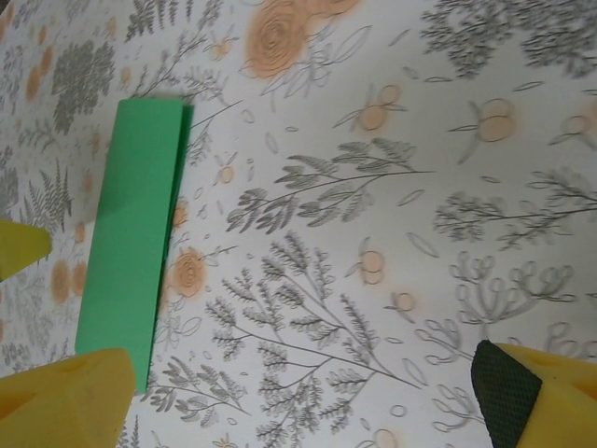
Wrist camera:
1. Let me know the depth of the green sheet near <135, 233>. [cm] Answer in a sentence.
In this image, the depth of the green sheet near <135, 233> is roughly 24.4 cm.
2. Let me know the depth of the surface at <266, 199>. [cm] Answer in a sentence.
In this image, the depth of the surface at <266, 199> is roughly 18.6 cm.
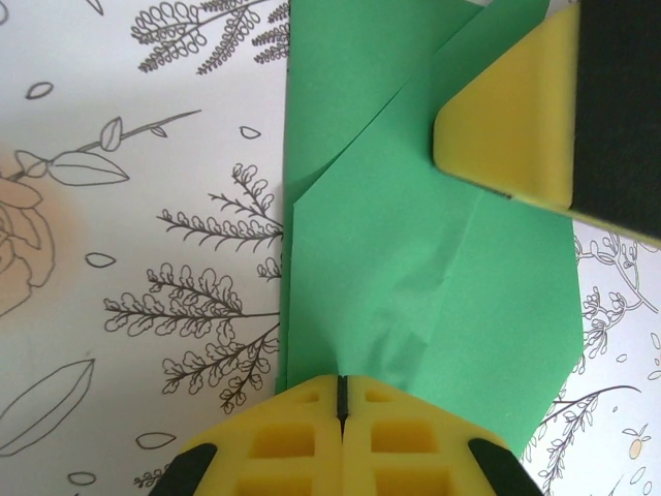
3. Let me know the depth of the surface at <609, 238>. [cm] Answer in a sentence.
In this image, the depth of the surface at <609, 238> is roughly 14.5 cm.
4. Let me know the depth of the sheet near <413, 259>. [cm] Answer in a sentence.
In this image, the depth of the sheet near <413, 259> is roughly 10.2 cm.
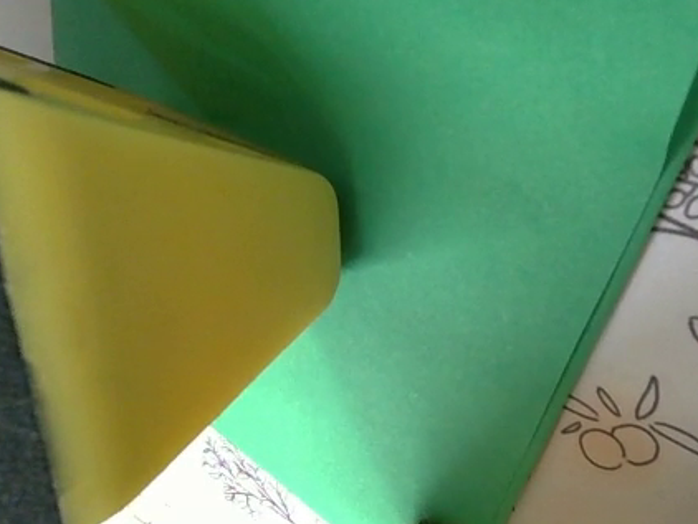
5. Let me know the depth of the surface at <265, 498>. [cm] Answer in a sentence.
In this image, the depth of the surface at <265, 498> is roughly 11.4 cm.
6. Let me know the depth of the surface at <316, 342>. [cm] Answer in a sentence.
In this image, the depth of the surface at <316, 342> is roughly 9.1 cm.
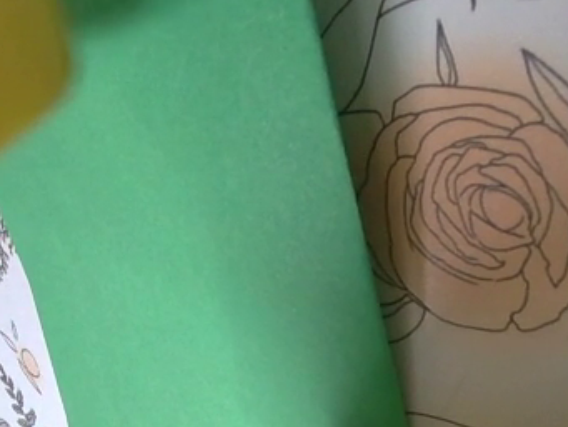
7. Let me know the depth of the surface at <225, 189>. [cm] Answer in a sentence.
In this image, the depth of the surface at <225, 189> is roughly 9.2 cm.
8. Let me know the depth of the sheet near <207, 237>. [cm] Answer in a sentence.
In this image, the depth of the sheet near <207, 237> is roughly 9.8 cm.
